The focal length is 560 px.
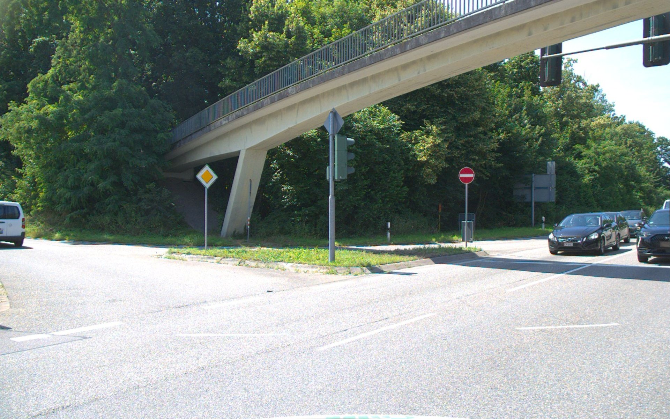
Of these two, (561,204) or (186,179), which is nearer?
(186,179)

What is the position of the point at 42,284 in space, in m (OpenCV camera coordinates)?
(-6.63, 1.65, 12.53)

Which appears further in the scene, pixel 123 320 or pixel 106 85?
pixel 106 85

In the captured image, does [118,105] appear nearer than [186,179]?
Yes

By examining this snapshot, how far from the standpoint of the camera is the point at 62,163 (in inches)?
1247

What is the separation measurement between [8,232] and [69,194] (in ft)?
27.7

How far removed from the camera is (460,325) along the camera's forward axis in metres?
7.69

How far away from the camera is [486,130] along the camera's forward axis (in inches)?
1720

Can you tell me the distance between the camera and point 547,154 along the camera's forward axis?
47943mm

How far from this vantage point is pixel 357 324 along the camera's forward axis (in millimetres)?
7906

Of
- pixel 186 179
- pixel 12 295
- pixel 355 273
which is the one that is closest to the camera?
pixel 12 295

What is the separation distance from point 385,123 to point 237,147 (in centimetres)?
824

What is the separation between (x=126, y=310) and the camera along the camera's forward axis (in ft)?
30.2

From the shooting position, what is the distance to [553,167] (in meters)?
54.1

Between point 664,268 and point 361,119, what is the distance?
59.4ft

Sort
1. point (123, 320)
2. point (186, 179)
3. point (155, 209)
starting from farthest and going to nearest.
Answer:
point (186, 179) > point (155, 209) > point (123, 320)

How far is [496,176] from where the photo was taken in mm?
43404

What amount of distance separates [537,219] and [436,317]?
138 feet

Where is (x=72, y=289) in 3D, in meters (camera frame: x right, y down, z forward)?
(-5.63, 1.66, 11.81)

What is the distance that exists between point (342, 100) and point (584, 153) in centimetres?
5003

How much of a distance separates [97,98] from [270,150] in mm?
9669

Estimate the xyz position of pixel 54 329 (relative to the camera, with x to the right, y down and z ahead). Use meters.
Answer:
(-3.99, 1.64, 7.86)

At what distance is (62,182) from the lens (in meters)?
30.8
